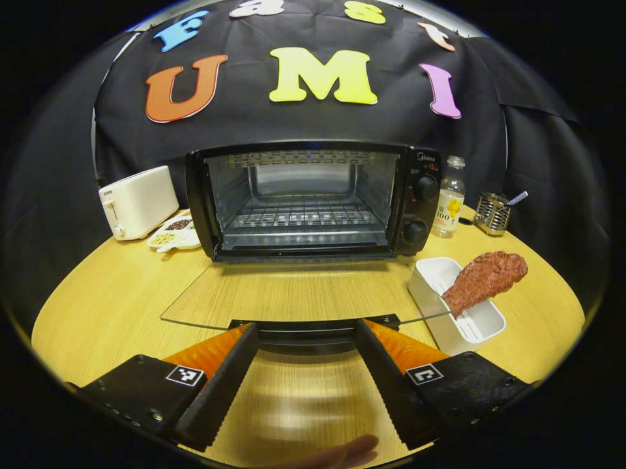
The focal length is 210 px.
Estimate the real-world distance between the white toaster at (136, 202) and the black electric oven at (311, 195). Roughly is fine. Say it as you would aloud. sixteen inches
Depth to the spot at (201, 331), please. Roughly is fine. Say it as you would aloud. seven inches
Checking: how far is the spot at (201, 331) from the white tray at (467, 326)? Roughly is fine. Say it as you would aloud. twelve inches
